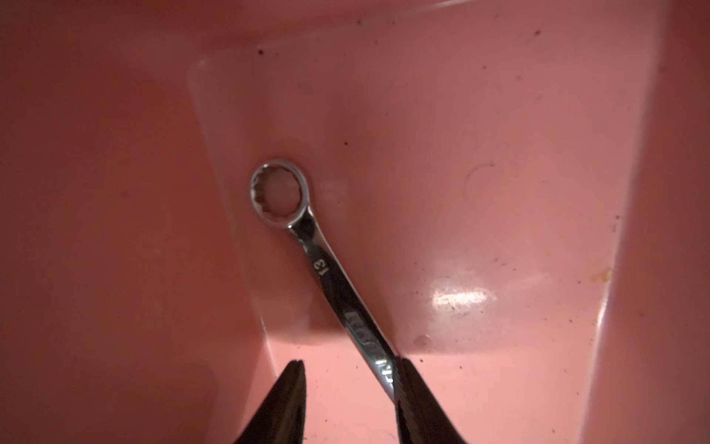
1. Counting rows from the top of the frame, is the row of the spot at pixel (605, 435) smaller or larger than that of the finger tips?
Larger
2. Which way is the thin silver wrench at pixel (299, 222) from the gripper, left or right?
Left
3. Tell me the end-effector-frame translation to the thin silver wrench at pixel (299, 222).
18 mm left / 50 mm up / 17 mm forward
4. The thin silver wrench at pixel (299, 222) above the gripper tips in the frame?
Yes
